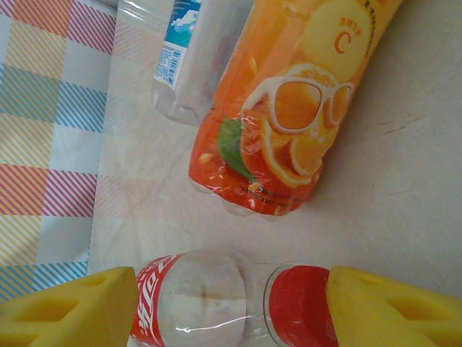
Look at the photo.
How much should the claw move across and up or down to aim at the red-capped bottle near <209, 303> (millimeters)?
The alignment correction needed for the red-capped bottle near <209, 303> in the end effector's frame is 10 millimeters left and 41 millimeters down.
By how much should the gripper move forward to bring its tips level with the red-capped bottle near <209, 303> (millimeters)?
Along where the gripper points, the separation between its tips and the red-capped bottle near <209, 303> is 25 millimeters.
